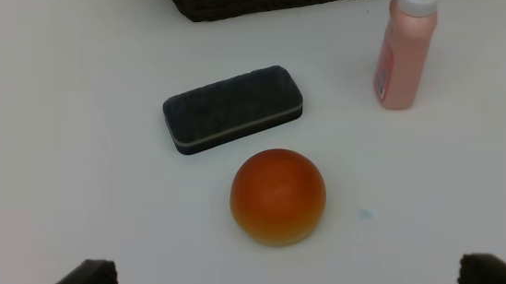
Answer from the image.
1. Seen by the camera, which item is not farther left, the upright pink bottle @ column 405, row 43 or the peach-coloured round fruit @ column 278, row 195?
The upright pink bottle.
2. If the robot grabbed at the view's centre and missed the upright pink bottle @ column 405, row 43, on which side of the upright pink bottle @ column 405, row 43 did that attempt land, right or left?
Left.
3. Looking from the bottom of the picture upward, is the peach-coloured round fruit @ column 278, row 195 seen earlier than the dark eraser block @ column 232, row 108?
Yes.
